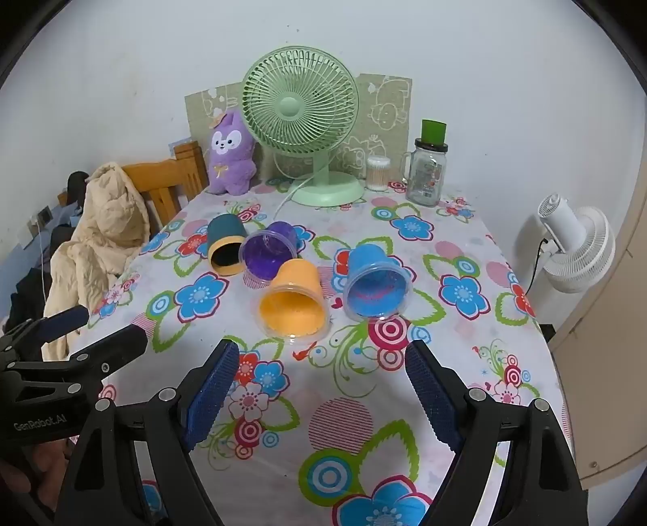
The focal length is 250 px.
1. Estimate how far from the lens the spot at pixel (209, 389) is. Measure in mm. A rough figure will do.
approximately 81 mm
2. Say the depth of the spot at pixel (297, 184). Measure in mm. A rough figure will do.
approximately 549 mm
3. How far is the spot at pixel (368, 378) from me, looking through this camera? Measure in mm. A rough figure will do.
approximately 234 mm
4. Is the spot at pixel (267, 219) located more distant from the camera compared to the spot at pixel (218, 467)?
yes
5. please estimate depth for the spot at pixel (489, 315)
Measure in mm. A rough figure will do.
approximately 280 mm
6. How far into the scene is the spot at pixel (419, 478), counting from the camera? Measure in mm. A rough figure will do.
approximately 152 mm
